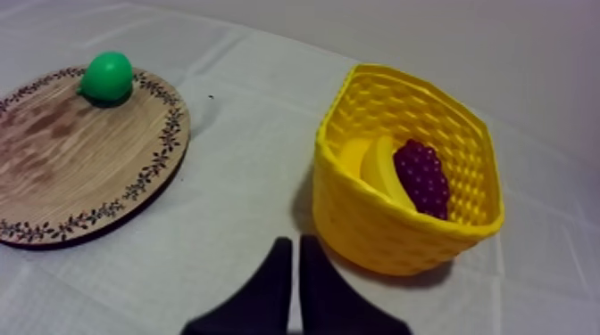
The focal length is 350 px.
Operator: Who's farther from the camera here, the spot located at column 379, row 164 or pixel column 216, row 27? Answer in JSON.
Robot: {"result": "pixel column 216, row 27"}
Operator: Which is further into the scene, pixel column 222, row 77 or pixel column 108, row 213? Answer in JSON.
Robot: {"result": "pixel column 222, row 77"}
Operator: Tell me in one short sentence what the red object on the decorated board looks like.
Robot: The object on the board is green, not red, and it looks smooth and rounded.
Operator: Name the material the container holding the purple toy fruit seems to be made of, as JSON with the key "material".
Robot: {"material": "plastic"}
Operator: what depth is pixel column 267, row 218 at
(Unit: centimetres) Round it. Answer in JSON.
Robot: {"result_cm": 33}
Operator: For this image, determine the depth of pixel column 538, row 133. (Unit: centimetres) Round it. Answer in JSON.
Robot: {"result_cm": 61}
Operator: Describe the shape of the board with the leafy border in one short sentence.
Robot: The board appears round and flat.
